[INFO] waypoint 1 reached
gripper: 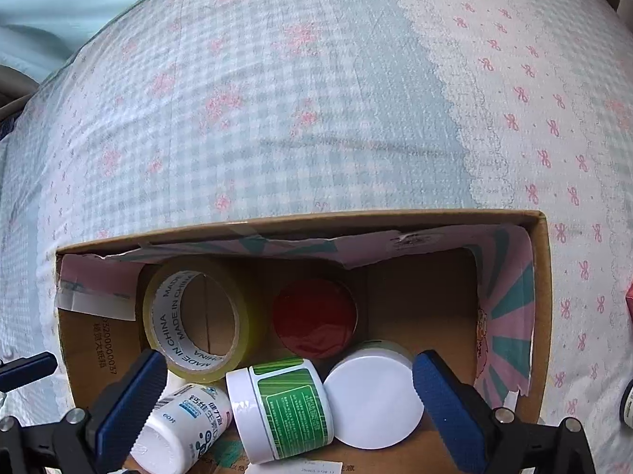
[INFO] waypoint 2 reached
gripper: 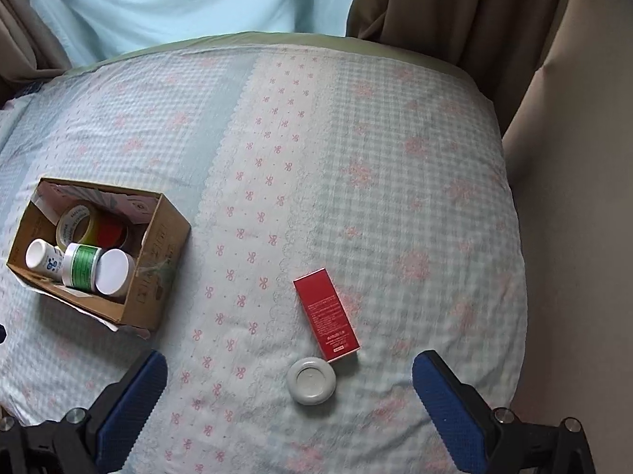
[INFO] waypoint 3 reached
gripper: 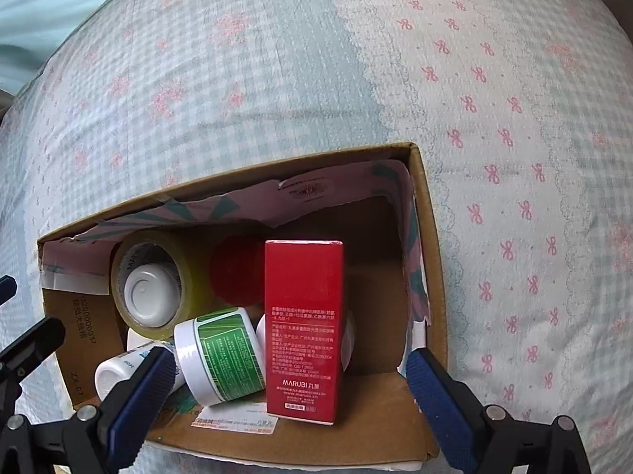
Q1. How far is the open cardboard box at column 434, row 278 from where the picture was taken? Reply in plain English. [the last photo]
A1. The open cardboard box at column 434, row 278 sits 11.6cm from the camera.

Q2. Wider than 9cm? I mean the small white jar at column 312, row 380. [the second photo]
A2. No

